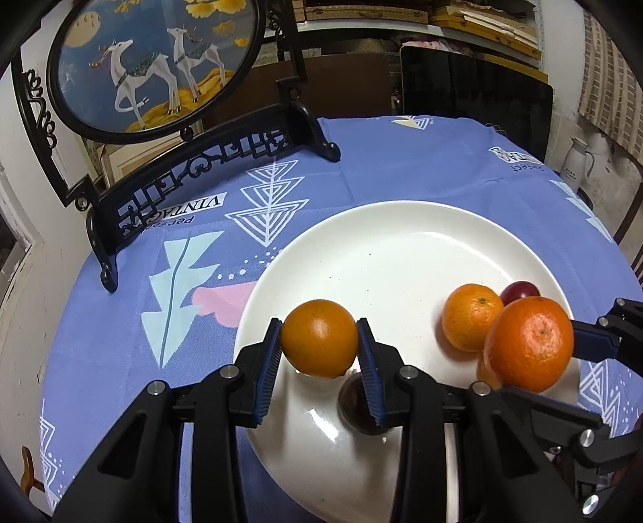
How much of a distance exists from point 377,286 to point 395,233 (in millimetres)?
55

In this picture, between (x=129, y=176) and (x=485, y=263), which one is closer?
(x=485, y=263)

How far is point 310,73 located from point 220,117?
1.419 ft

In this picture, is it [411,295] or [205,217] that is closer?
[411,295]

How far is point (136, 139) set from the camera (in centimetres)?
22.0

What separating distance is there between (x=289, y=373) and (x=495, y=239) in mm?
205

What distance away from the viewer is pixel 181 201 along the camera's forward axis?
1.066 ft

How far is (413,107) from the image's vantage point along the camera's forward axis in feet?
2.831

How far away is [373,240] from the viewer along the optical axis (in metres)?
0.212

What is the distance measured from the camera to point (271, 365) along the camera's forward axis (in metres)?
0.092

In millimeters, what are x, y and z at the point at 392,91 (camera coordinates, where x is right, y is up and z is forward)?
(324, 755, 853)

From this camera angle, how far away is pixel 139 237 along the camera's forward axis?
294 mm

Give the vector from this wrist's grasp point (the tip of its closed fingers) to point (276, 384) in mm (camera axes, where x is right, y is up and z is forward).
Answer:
(-26, -40, 9)

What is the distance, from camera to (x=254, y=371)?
80 millimetres

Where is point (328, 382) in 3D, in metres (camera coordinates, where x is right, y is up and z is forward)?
(0.007, -0.076, 0.146)

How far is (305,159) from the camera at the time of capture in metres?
0.369

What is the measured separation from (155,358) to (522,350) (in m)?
0.255

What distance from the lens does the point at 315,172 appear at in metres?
0.337

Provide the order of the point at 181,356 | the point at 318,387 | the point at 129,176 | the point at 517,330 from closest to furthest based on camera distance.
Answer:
the point at 517,330 < the point at 318,387 < the point at 181,356 < the point at 129,176

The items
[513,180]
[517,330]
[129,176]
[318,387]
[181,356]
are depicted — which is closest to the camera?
[517,330]

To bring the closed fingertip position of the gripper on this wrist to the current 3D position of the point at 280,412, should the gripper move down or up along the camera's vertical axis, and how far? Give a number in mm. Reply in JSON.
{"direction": "down", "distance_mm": 53}

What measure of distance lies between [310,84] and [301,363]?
107.2 cm

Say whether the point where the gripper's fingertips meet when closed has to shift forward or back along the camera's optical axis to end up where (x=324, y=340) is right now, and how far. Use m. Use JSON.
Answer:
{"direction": "back", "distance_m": 0.031}

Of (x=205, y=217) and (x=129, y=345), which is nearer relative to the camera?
(x=129, y=345)

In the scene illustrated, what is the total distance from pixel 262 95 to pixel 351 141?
2.401 feet

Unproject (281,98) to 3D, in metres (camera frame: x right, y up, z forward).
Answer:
(-0.057, 0.254, 0.314)

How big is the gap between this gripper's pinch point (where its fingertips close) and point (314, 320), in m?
0.029
